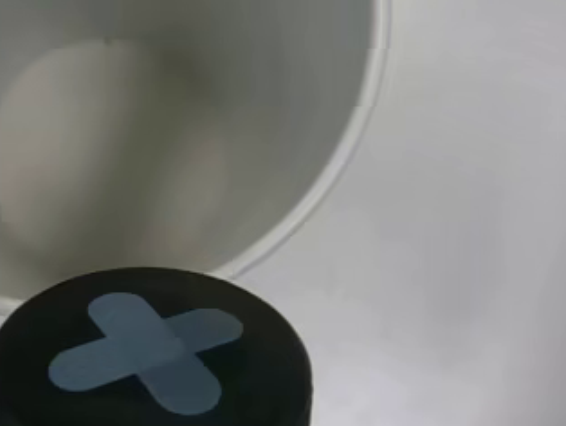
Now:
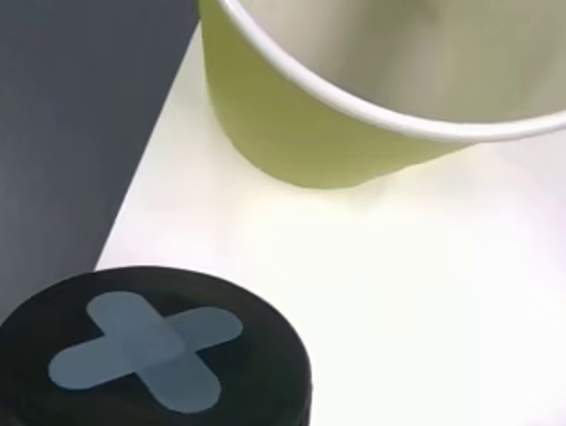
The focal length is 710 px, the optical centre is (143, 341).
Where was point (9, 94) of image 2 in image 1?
out of view
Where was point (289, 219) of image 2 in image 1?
out of view
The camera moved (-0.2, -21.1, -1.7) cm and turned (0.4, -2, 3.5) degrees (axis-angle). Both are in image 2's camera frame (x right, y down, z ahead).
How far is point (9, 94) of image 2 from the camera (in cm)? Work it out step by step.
Same point in image 1: out of view, so can't triangulate
Depth by eye: about 120.2 cm
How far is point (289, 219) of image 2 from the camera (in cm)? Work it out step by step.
Same point in image 1: out of view, so can't triangulate
Depth by eye: about 46.6 cm
